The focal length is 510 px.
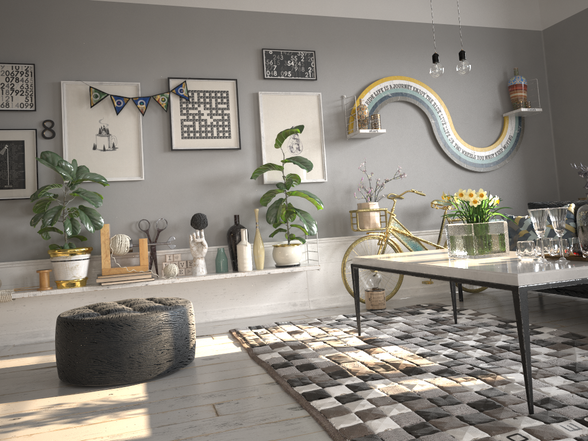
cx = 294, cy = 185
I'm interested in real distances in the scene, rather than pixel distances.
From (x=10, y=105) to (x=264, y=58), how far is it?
2.03m

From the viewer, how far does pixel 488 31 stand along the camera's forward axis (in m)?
5.22

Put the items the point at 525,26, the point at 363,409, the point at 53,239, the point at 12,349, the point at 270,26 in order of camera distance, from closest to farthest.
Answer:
the point at 363,409 → the point at 12,349 → the point at 53,239 → the point at 270,26 → the point at 525,26

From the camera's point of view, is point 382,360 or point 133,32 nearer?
point 382,360

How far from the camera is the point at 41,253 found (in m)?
3.79

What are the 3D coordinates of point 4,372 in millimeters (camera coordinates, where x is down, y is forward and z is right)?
(1067, 2905, -1656)

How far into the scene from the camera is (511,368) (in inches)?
91.1

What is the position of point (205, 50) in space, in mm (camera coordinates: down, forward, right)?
(-1144, 4308, -752)

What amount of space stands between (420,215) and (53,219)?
3125 mm

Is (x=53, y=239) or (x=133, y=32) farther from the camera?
(x=133, y=32)

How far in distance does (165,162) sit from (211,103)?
0.62 meters

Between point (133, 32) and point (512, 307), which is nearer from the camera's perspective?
point (512, 307)

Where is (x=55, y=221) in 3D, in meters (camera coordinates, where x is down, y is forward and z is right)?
(0.24, 3.40, -1.59)

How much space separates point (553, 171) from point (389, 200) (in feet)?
6.40

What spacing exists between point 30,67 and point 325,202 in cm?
260

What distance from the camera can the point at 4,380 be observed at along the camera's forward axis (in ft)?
8.96

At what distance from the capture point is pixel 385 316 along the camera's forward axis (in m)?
3.71

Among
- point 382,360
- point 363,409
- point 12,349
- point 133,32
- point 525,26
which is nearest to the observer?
point 363,409

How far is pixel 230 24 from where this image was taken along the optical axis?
4396 mm

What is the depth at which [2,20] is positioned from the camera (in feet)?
12.6

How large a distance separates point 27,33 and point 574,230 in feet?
14.3

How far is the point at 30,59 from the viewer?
3.89 m

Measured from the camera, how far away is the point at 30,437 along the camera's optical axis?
75.6 inches
